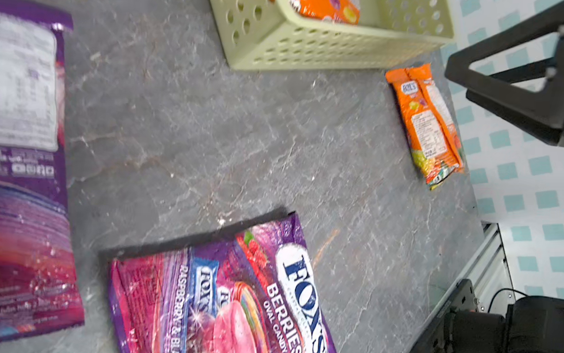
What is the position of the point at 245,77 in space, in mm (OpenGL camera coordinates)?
(-32, 78, -273)

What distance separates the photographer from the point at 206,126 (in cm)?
23.9

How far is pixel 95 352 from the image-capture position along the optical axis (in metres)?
0.164

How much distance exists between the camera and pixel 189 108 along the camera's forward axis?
0.232 metres

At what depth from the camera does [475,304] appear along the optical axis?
1.574ft

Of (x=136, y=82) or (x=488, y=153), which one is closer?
(x=136, y=82)

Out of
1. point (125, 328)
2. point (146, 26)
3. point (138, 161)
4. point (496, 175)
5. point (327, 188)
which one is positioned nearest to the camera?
point (125, 328)

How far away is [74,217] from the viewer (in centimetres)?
17.1

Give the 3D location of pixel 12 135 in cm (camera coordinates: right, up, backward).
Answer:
(-12.6, 1.7, -14.3)

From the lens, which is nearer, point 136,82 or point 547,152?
point 136,82

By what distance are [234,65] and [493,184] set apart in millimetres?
608

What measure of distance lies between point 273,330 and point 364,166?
0.718 feet

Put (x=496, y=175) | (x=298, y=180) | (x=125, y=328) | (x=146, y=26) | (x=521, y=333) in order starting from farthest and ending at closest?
(x=496, y=175)
(x=521, y=333)
(x=298, y=180)
(x=146, y=26)
(x=125, y=328)

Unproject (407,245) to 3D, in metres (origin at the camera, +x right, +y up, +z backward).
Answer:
(0.161, -0.085, -0.400)

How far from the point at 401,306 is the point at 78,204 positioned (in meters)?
0.351

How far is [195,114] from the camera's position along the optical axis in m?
0.234

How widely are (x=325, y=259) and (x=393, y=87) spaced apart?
0.870ft

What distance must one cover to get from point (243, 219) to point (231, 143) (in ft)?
0.189

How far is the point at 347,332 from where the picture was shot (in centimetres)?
29.8

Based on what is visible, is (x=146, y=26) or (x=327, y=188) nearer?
(x=146, y=26)

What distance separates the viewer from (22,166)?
5.65 inches

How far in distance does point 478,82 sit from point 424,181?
10.25 inches

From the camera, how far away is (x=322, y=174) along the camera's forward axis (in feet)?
1.041
